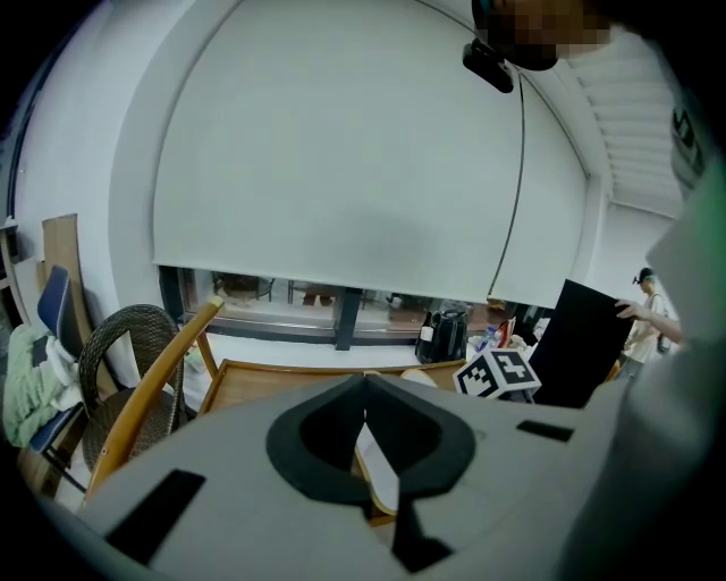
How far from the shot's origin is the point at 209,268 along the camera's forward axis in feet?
1.729

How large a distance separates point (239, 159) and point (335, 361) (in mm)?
913

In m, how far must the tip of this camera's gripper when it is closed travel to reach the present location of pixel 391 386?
0.024

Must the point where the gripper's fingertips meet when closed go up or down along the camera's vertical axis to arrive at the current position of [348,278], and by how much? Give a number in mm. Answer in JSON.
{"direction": "up", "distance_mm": 94}

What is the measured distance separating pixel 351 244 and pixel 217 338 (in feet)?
2.593

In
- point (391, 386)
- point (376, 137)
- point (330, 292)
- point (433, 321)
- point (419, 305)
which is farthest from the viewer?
point (419, 305)

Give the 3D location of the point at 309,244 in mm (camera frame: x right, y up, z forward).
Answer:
(-193, 161, 596)

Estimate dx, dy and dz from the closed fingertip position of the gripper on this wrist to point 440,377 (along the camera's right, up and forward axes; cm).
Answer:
(20.0, -18.2, 29.3)

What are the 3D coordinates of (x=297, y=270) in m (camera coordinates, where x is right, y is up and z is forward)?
(-0.242, 0.069, 0.618)

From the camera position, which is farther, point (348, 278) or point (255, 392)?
point (348, 278)

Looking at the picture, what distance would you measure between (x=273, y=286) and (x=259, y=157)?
74.8cm

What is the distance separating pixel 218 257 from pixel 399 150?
2.612 feet

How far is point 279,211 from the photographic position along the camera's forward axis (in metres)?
0.532

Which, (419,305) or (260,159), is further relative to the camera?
(419,305)

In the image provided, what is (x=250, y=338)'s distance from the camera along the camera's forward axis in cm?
75.2

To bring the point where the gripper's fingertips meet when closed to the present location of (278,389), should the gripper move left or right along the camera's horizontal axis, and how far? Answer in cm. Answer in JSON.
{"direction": "left", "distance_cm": 17.5}

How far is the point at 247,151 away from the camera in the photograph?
42.7 cm

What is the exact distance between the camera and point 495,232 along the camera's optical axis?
2.540 feet

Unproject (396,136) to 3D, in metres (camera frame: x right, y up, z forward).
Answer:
(0.130, 0.581, 0.519)

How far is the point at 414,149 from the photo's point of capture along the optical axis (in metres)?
0.550

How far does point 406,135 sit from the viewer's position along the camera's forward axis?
0.523 metres

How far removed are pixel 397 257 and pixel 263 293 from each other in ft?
2.900

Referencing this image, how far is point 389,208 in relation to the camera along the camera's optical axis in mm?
615

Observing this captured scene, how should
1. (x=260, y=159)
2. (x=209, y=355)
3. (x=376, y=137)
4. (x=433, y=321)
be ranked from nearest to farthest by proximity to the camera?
1. (x=209, y=355)
2. (x=260, y=159)
3. (x=376, y=137)
4. (x=433, y=321)

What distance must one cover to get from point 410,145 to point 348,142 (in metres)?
0.242

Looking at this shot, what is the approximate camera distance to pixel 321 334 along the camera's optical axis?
34.22 inches

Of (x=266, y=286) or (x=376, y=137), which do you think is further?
(x=266, y=286)
